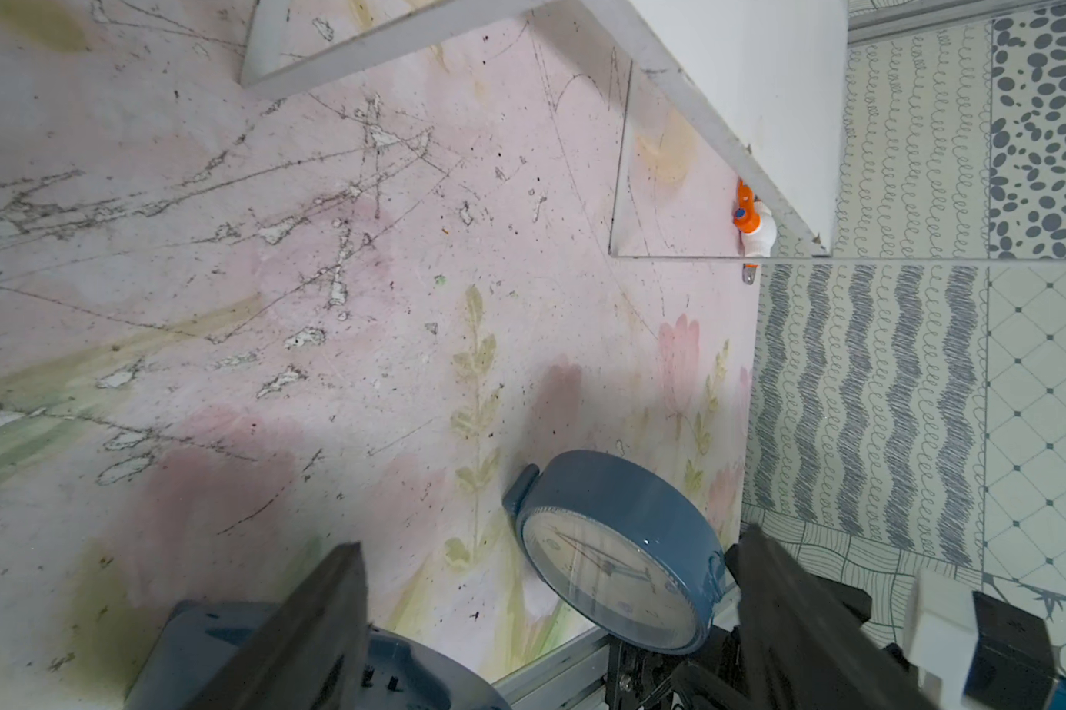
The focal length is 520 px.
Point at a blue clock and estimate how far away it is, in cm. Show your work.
Pixel: (584, 519)
Endpoints: (518, 478), (713, 608)
Span in pixels = √((713 − 518)² + (608 − 478)²) = 234 px
Actual span ≈ 13.2 cm
Distance = focal length × actual span / span in pixels = 520 × 13.2 / 234 = 29.3 cm
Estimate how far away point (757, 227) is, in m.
0.649
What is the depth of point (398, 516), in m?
0.269
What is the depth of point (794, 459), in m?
0.756
